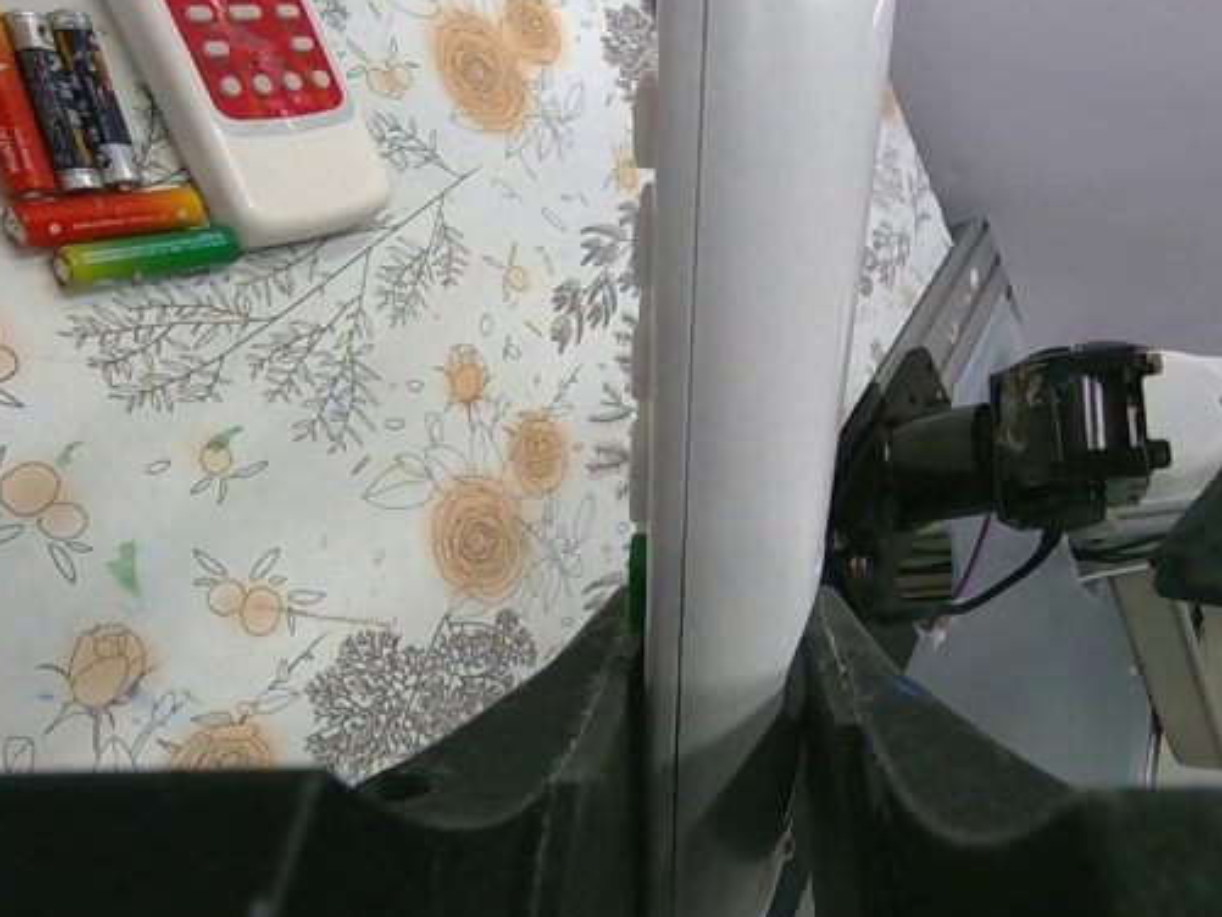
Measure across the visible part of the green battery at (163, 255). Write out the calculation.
Actual size ≈ 4.3 cm
Opposite edges: (54, 270), (238, 245)
Size in the image = √((238 − 54)² + (270 − 245)²) = 186 px
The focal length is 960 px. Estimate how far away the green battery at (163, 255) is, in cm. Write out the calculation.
Distance from the camera = focal length × actual size / size in the image = 960 × 4.3 / 186 = 22.2 cm
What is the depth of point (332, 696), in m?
0.267
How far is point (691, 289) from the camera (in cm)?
8.4
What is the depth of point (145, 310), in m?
0.241
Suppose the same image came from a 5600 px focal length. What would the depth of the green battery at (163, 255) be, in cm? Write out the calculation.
Distance from the camera = focal length × actual size / size in the image = 5600 × 4.3 / 186 = 129.5 cm
